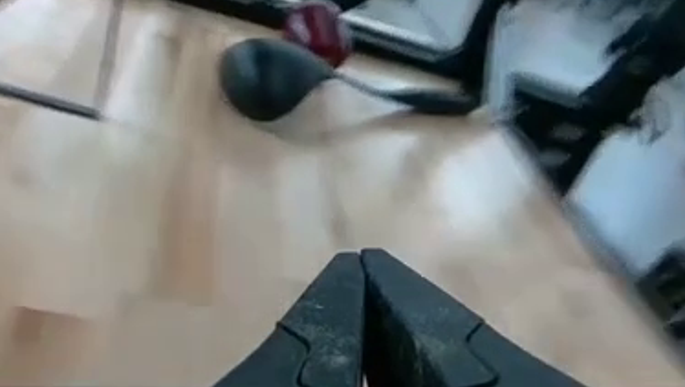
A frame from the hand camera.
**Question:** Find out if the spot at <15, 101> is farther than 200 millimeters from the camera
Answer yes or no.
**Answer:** yes

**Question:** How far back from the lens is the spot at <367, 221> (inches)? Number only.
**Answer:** 15.9

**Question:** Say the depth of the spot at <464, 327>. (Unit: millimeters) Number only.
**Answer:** 75

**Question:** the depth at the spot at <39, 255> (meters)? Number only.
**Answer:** 0.275

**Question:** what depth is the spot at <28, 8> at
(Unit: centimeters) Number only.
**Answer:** 49.6

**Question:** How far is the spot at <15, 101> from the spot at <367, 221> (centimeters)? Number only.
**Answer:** 24.4

